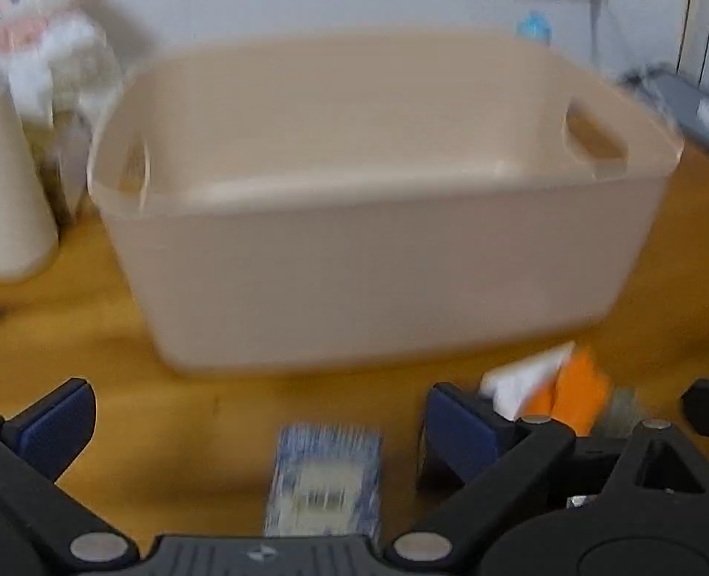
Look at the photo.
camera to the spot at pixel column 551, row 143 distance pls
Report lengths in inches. The spot at pixel column 551, row 143 sits about 14.9in away.
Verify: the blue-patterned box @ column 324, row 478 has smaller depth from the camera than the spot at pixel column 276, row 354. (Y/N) Y
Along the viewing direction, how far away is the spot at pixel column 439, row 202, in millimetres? Roughly 211mm.
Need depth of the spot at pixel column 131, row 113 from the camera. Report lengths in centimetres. Depth: 29.4cm.
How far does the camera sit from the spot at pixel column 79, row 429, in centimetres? About 12.2cm from the camera.
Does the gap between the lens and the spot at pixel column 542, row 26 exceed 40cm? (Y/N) Y
